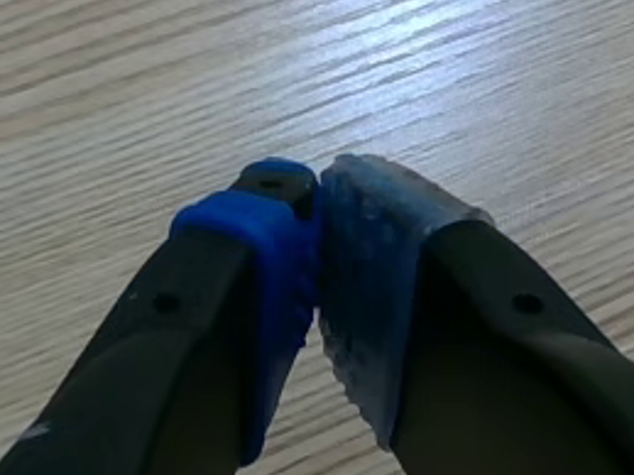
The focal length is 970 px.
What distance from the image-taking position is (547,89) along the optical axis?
183 millimetres

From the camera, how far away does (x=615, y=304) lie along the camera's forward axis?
17.0 centimetres

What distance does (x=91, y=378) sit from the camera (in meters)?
0.08

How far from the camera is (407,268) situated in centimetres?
9.9

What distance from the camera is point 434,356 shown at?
0.10 m

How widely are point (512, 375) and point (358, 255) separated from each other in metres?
0.03

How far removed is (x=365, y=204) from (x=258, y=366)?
0.02 metres

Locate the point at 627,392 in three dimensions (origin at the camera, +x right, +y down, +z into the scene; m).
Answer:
(0.023, 0.012, 0.076)

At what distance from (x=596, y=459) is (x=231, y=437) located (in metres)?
0.04

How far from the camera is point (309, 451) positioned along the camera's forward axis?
154 millimetres

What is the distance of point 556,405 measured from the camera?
7.8 centimetres

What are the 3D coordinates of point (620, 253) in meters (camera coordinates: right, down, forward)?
(0.053, 0.002, 0.173)

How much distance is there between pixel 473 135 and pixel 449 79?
1.2 cm

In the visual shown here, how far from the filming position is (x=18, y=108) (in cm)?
16.7

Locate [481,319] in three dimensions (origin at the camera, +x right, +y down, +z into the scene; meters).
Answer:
(0.014, 0.007, 0.087)

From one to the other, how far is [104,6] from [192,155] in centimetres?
3.5

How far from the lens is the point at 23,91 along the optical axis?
168 mm

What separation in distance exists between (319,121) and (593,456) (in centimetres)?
10.9
